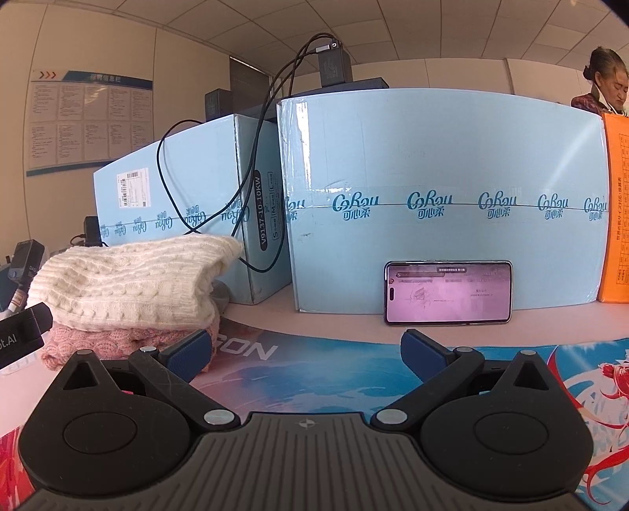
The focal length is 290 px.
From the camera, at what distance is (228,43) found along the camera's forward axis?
8.432 ft

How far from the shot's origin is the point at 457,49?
2.607 m

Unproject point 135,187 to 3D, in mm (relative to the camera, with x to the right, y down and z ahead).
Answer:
(-325, -144, 488)

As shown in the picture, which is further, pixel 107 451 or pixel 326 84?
pixel 326 84

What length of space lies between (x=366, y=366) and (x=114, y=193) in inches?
23.55

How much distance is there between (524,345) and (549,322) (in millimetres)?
81

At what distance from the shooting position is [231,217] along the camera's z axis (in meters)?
0.397

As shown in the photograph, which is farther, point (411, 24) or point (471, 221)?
point (411, 24)

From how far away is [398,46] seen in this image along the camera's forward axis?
2.813 metres

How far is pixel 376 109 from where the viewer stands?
0.296 meters

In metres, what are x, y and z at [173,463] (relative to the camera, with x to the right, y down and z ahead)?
(-0.024, 0.037, 0.040)

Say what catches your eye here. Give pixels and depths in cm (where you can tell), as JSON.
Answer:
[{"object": "person", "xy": [602, 83]}, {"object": "printed mat", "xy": [334, 377], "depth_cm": 24.5}, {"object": "phone", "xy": [448, 293], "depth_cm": 31.0}]

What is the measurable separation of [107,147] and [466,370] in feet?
8.009

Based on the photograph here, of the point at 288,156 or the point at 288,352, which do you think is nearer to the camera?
the point at 288,352

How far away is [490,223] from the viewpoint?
0.963 feet

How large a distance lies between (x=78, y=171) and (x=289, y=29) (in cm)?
250.4

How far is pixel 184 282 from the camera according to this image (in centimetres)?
22.9

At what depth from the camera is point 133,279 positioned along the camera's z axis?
0.788ft
